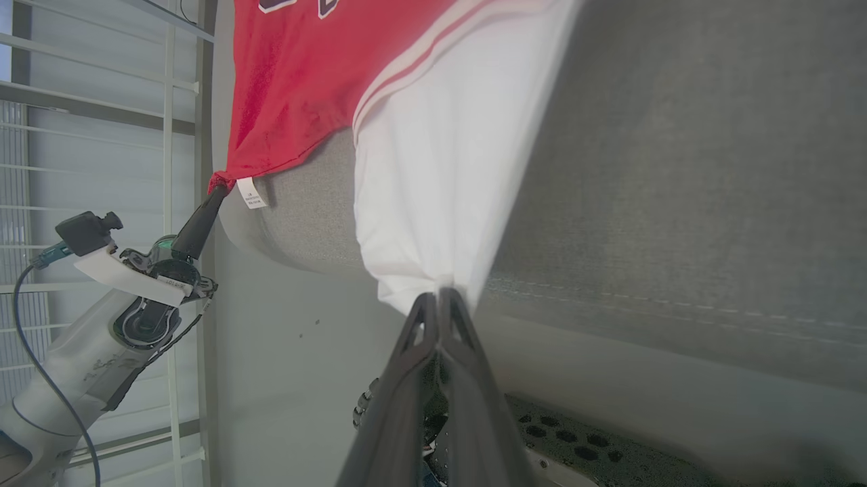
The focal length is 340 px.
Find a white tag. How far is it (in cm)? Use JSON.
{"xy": [251, 197], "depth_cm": 32.8}
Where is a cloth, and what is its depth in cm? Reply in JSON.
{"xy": [447, 136], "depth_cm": 12.8}
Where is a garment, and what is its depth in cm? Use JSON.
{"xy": [329, 53], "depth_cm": 20.8}
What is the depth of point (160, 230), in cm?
178.9
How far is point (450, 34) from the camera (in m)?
0.130
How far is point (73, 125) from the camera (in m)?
1.459
